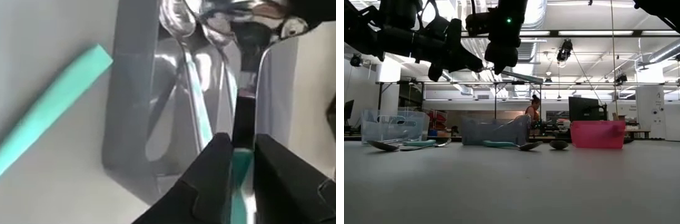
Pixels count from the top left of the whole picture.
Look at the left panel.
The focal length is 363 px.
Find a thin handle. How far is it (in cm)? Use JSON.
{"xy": [242, 140], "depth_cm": 10.5}
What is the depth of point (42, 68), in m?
0.238
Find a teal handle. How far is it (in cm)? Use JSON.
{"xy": [44, 120], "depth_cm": 22.8}
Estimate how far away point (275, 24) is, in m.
0.101
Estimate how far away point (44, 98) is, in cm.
23.0
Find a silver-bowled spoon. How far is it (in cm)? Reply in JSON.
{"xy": [226, 4], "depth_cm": 10.1}
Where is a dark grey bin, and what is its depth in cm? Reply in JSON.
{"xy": [139, 60], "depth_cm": 24.8}
